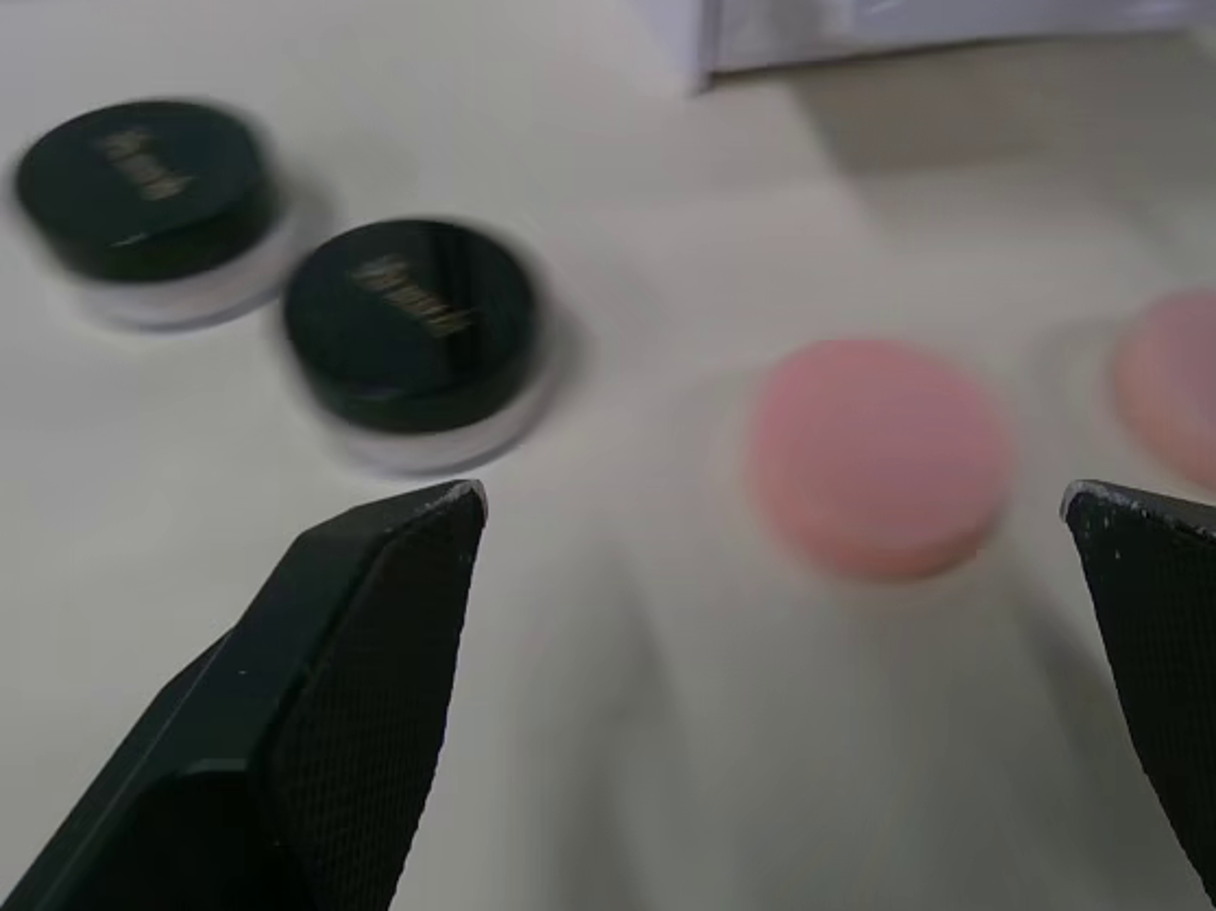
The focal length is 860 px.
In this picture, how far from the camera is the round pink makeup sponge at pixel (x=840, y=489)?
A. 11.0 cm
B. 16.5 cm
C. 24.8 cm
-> B
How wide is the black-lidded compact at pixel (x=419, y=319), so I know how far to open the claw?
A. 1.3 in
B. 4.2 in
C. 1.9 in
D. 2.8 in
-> C
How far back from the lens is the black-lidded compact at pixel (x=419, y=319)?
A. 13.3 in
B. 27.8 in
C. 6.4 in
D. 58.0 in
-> C
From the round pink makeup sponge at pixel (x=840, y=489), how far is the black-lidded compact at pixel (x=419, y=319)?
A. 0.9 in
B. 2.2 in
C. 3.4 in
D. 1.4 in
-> C
